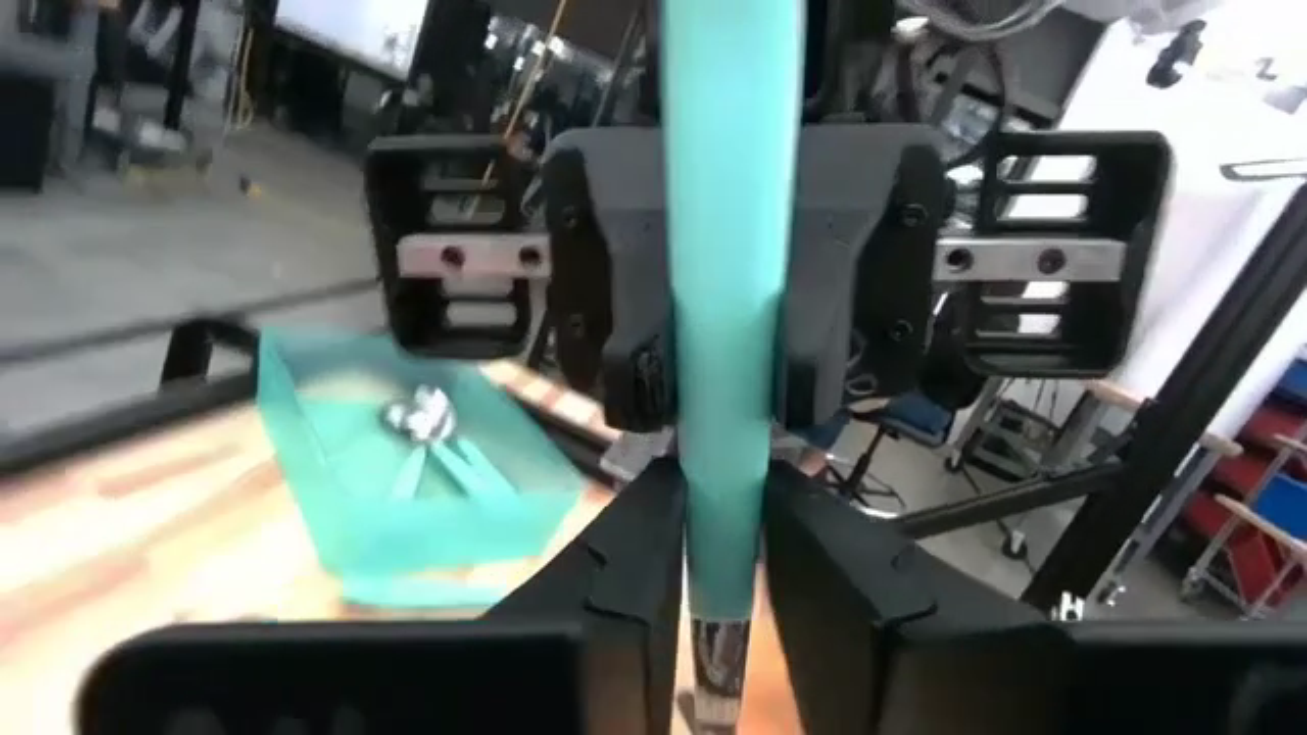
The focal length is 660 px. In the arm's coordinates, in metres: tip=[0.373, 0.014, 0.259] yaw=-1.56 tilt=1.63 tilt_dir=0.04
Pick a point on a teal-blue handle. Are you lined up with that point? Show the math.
Teal-blue handle: pixel (713, 266)
Going straight down, the gripper lands at: (721, 489)
Gap right in the picture ~ -0.019 m
Gap up in the picture ~ -0.018 m (as if seen from straight overhead; perspective puts the point's pixel above the landing spot)
Picture right, in the arm's axes = (cos(yaw), sin(yaw)) = (cos(-1.56), sin(-1.56)) = (0.011, -1.000)
Picture up, in the arm's axes = (-sin(yaw), cos(yaw)) = (1.000, 0.011)
Move = gap right * picture right + gap up * picture up = -0.019 * (0.011, -1.000) + (-0.018) * (1.000, 0.011) = (-0.018, 0.019) m
New position = tip + move = (0.373, 0.014) + (-0.018, 0.019) = (0.355, 0.033) m
Length of the move = sqrt((-0.018)**2 + 0.019**2) = 0.026 m
Lined up (within 0.02 m)? 0.026 >= 0.02, so no
